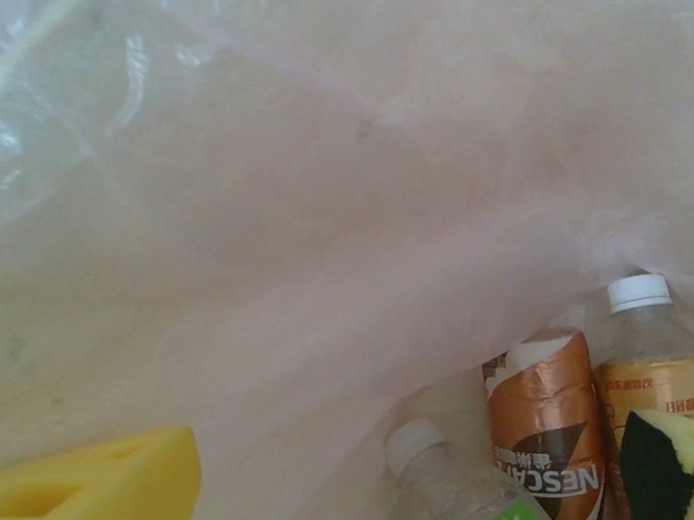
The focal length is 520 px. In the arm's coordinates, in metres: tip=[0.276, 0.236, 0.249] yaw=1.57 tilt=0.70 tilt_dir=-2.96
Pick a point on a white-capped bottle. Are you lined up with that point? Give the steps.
White-capped bottle: pixel (661, 377)
Where the gripper would land if lowered straight down: (470, 389)
Gap right in the image ≈ 0.091 m
Gap up in the image ≈ 0.008 m
Image right, in the arm's axes = (cos(yaw), sin(yaw)) = (cos(1.57), sin(1.57)) = (0.001, 1.000)
Image up, in the arm's axes = (-sin(yaw), cos(yaw)) = (-1.000, 0.001)
Move = gap right × image right + gap up × image up = 0.091 × (0.001, 1.000) + 0.008 × (-1.000, 0.001) = (-0.008, 0.091) m
Target = tip + move = (0.276, 0.236) + (-0.008, 0.091) = (0.268, 0.327) m
Length of the move = √((-0.008)² + 0.091²) = 0.091 m
Lined up (within 0.02 m)? 0.091 ≥ 0.02, so no
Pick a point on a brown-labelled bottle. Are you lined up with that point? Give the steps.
Brown-labelled bottle: pixel (547, 437)
Where the gripper would land if lowered straight down: (470, 389)
Gap right in the image ≈ 0.040 m
Gap up in the image ≈ -0.020 m
Image right, in the arm's axes = (cos(yaw), sin(yaw)) = (cos(1.57), sin(1.57)) = (0.001, 1.000)
Image up, in the arm's axes = (-sin(yaw), cos(yaw)) = (-1.000, 0.001)
Move = gap right × image right + gap up × image up = 0.040 × (0.001, 1.000) + (-0.020) × (-1.000, 0.001) = (0.020, 0.040) m
Target = tip + move = (0.276, 0.236) + (0.020, 0.040) = (0.296, 0.276) m
Length of the move = √(0.020² + 0.040²) = 0.045 m
Lined up (within 0.02 m)? 0.045 ≥ 0.02, so no
